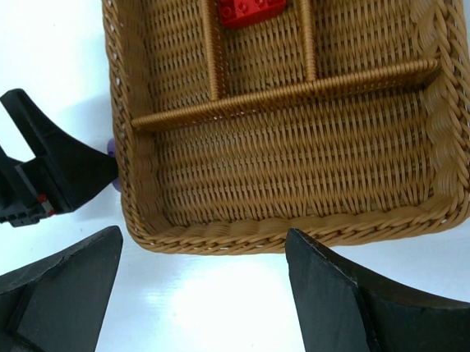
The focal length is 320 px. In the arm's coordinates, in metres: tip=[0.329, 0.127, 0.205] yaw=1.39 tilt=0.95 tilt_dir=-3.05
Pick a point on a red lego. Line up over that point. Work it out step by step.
Red lego: pixel (250, 12)
Spot straight below the gripper: (271, 219)
Gap right in the picture ≈ -0.017 m
Gap up in the picture ≈ 0.198 m
Picture right, in the arm's axes = (cos(yaw), sin(yaw)) = (cos(1.39), sin(1.39)) = (0.180, 0.984)
Picture up, in the arm's axes = (-sin(yaw), cos(yaw)) = (-0.984, 0.180)
Move = gap right × picture right + gap up × picture up = -0.017 × (0.180, 0.984) + 0.198 × (-0.984, 0.180) = (-0.198, 0.019) m
Target = tip + move = (0.329, 0.127) + (-0.198, 0.019) = (0.131, 0.146) m
Distance to move = √((-0.198)² + 0.019²) = 0.199 m
Lined up to begin with (within 0.02 m)? 0.199 ≥ 0.02, so no
